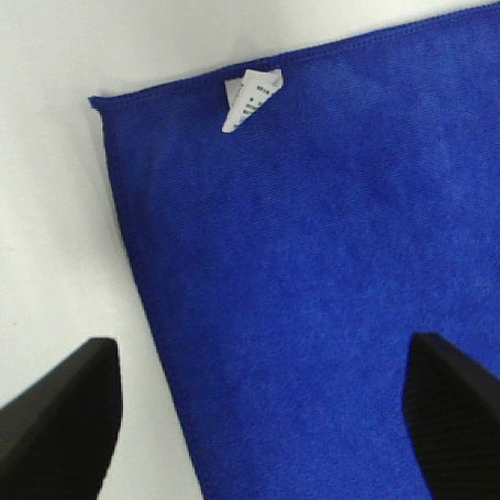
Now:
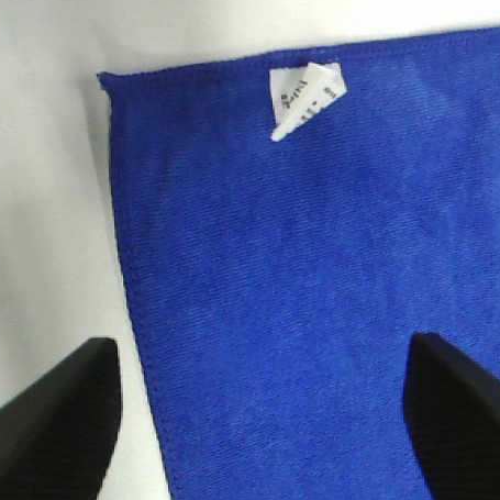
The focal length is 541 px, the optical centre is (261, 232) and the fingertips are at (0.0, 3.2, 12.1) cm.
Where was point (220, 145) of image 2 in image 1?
[191, 142]
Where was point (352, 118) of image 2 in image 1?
[296, 110]
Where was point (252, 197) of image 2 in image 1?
[222, 181]
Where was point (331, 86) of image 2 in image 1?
[262, 85]
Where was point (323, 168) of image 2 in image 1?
[277, 153]
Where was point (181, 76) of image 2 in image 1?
[155, 93]
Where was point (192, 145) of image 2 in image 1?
[169, 144]
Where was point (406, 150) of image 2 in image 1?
[347, 130]
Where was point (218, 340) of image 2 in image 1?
[207, 299]
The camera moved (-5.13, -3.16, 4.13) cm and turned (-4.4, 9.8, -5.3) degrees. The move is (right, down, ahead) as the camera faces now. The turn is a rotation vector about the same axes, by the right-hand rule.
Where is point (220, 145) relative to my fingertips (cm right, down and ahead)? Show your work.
In image 1: (191, 142)
Lens distortion: small
With the camera's turn undone = (191, 142) rotated by (4.4, -9.8, 5.3) degrees = (103, 84)
Shift in x = 103 − 220 = -117 px
Pixels from centre = 103 − 261 = -158 px
Depth = (focal length × move right − pixels from centre × move ahead) / shift = (541 × (-5.13) − (-158) × 4.13) / (-117) = (-2775.33 − (-652.54)) / (-117) = -2122.79 / (-117) = 18.1 cm
Right of the camera = (x − centre x) × depth / focal length = (220 − 261) × 18.1 / 541 = -1.4 cm
Down from the camera = (y − centre y) × depth / focal length = (145 − 232) × 18.1 / 541 = -2.9 cm
From the fingertips = (right, down, depth) − fingertips = (-1.4, -2.9, 18.1) − (0.0, 3.2, 12.1) = (-1.4, -6.1, 6.0) cm
Between the fingers? no
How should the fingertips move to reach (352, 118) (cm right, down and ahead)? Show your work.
In image 1: (296, 110)
Lens distortion: small
With the camera's turn undone = (296, 110) rotated by (4.4, -9.8, 5.3) degrees = (216, 65)
Shift in x = 216 − 352 = -136 px
Pixels from centre = 216 − 261 = -45 px
Depth = (focal length × move right − pixels from centre × move ahead) / shift = (541 × (-5.13) − (-45) × 4.13) / (-136) = (-2775.33 − (-185.85)) / (-136) = -2589.48 / (-136) = 19.0 cm
Right of the camera = (x − centre x) × depth / focal length = (352 − 261) × 19.0 / 541 = 3.2 cm
Down from the camera = (y − centre y) × depth / focal length = (118 − 232) × 19.0 / 541 = -4.0 cm
From the fingertips = (right, down, depth) − fingertips = (3.2, -4.0, 19.0) − (0.0, 3.2, 12.1) = (3.2, -7.2, 6.9) cm
Between the fingers? no
